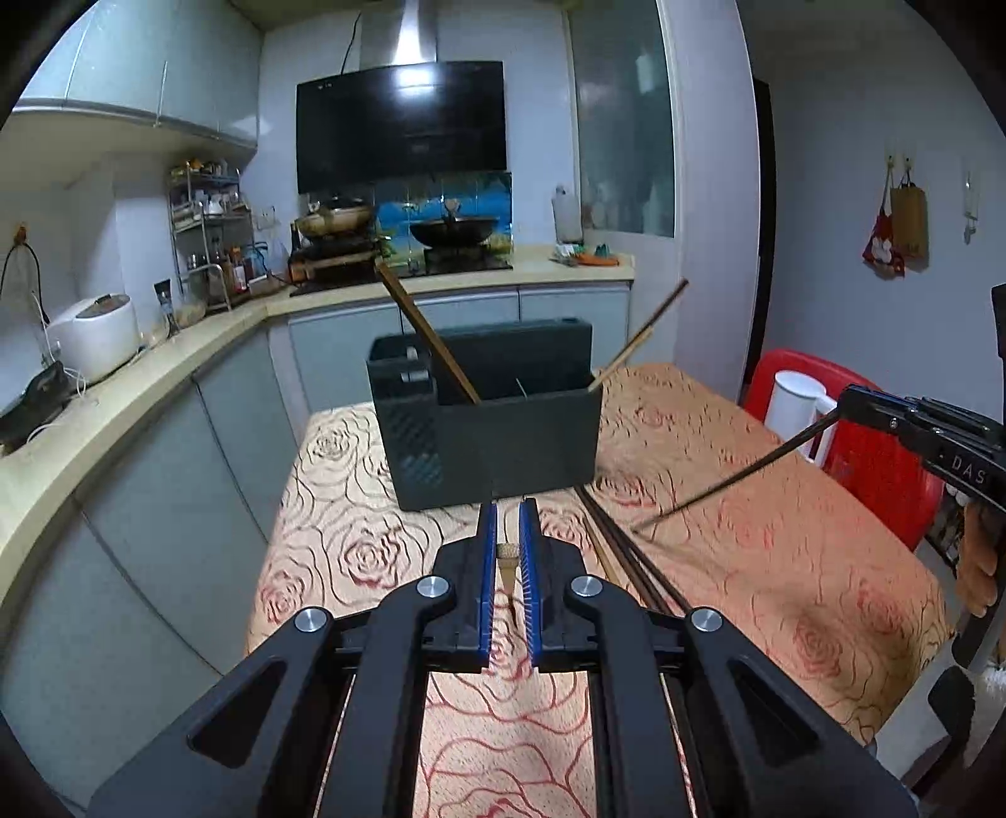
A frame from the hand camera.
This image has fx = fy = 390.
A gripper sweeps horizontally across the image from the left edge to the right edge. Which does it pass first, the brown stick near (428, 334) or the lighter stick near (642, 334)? The brown stick
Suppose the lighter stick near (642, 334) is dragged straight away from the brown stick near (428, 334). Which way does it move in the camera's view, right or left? Right
